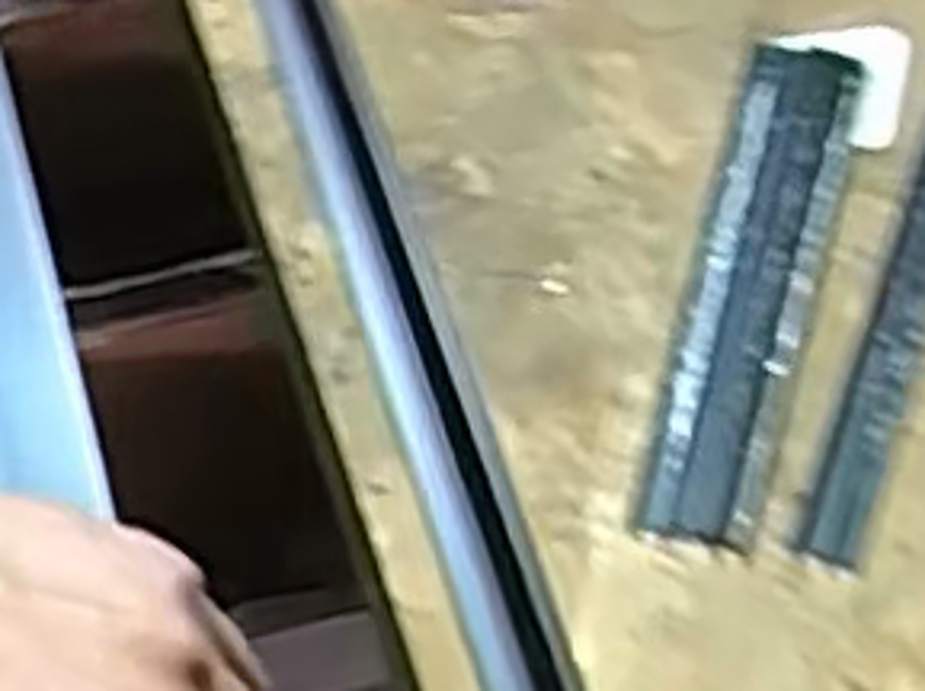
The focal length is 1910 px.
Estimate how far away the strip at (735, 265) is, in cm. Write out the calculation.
Edge pixels: (818, 45), (681, 543)
True size ≈ 14.6 cm
Size in the image = √((818 - 681)² + (543 - 45)²) = 517 px
Depth = focal length × true size / size in the image = 1910 × 14.6 / 517 = 53.9 cm
